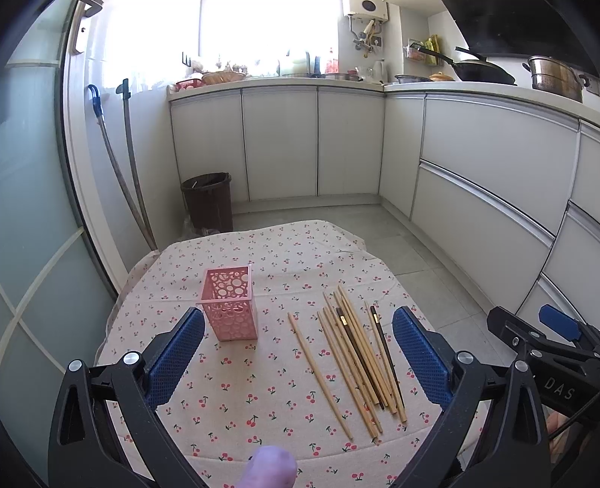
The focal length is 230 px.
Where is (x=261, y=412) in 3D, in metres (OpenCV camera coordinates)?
(-0.052, 0.224, 0.247)

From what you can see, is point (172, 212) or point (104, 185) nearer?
point (104, 185)

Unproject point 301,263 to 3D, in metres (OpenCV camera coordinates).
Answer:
(0.003, 0.044, 0.517)

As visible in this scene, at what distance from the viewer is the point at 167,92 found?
2.931 ft

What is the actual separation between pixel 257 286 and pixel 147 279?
0.291 metres

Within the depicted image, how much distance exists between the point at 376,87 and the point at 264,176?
33.29 inches

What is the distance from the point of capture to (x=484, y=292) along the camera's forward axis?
2.066ft

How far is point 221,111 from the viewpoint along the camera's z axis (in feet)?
3.395

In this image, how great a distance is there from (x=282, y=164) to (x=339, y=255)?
0.876m

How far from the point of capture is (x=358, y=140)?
123.2 centimetres

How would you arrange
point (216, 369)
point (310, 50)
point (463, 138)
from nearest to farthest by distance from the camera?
point (216, 369) < point (463, 138) < point (310, 50)

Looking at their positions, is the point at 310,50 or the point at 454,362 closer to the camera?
the point at 454,362

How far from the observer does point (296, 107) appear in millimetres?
1089

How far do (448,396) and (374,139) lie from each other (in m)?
1.417

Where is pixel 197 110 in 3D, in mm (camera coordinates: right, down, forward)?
(-545, -713, 1007)

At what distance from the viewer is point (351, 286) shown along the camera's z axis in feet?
1.515

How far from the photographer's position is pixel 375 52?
1.326 metres

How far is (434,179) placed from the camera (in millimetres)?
870

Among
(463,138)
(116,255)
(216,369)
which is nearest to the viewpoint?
(216,369)

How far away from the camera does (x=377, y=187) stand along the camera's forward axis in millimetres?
1412

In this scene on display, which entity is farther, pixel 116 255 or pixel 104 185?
pixel 104 185

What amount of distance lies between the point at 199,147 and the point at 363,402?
1307 millimetres

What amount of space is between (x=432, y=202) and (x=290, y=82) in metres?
0.924
